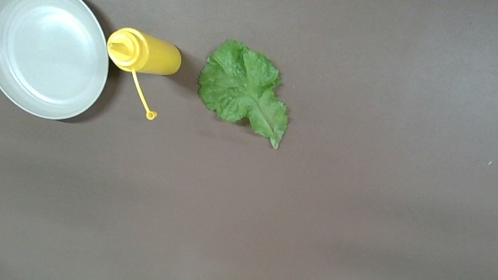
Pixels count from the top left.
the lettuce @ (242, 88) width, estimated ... 14.3 centimeters
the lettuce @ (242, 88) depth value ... 52.2 centimeters
